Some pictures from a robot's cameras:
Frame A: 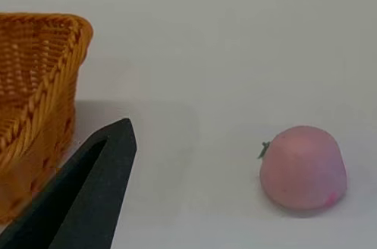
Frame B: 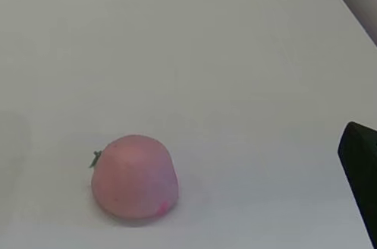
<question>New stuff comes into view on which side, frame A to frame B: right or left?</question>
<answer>right</answer>
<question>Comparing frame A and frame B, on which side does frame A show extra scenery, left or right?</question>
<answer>left</answer>
